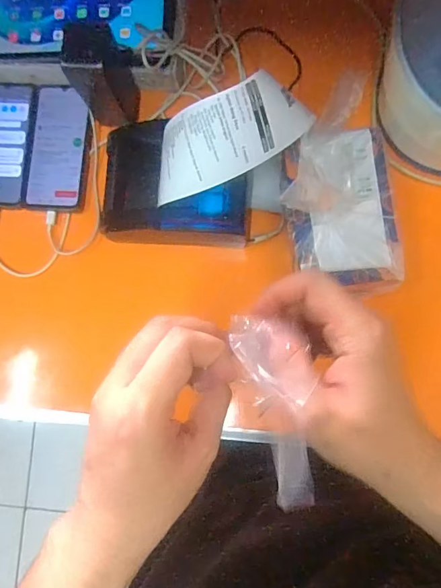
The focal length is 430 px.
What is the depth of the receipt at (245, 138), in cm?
42.6
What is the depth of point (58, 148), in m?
0.54
